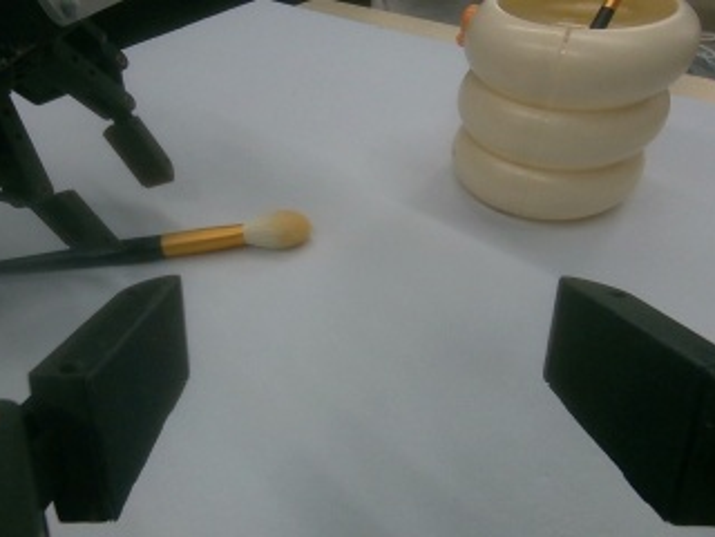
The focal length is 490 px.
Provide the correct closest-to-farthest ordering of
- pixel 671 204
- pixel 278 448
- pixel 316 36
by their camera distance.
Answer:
1. pixel 278 448
2. pixel 671 204
3. pixel 316 36

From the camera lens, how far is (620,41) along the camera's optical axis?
0.208 metres

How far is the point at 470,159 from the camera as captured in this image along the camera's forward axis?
0.279 metres

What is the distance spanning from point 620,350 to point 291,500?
0.131m

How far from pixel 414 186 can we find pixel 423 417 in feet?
0.510

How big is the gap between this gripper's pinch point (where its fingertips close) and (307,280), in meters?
0.139

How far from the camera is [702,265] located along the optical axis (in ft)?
0.818

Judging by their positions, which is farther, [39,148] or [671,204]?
[39,148]

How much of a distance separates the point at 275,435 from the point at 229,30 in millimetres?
476

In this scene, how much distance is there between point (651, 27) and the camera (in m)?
0.211

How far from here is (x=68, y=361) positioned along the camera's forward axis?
0.065m

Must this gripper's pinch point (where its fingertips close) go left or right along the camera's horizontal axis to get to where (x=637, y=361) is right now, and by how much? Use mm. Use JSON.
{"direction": "right", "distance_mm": 44}

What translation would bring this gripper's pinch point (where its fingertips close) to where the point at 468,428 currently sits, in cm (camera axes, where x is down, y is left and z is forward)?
(5.5, -4.2, 7.8)

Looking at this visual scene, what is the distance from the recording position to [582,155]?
24.0cm

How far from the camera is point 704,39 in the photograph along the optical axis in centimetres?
193.8

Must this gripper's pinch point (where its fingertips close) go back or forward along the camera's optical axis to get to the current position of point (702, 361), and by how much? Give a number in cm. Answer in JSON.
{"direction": "back", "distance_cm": 4.2}

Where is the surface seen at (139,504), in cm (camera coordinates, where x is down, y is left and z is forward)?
(8.6, 7.9, 17.1)

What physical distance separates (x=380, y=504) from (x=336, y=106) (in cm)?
30.4

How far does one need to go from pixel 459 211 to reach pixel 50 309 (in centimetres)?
22.9

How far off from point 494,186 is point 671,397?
209 millimetres

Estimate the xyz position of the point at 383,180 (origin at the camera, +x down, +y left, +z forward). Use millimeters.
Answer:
(-56, -16, 311)

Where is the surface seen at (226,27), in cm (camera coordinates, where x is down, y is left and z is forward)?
(-26.5, 14.4, 52.3)

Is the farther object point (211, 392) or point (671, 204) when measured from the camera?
point (671, 204)

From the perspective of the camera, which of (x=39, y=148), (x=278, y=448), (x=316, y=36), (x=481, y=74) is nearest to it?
(x=278, y=448)

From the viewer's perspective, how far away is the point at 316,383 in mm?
206

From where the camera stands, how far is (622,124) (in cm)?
23.2

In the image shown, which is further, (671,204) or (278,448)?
(671,204)
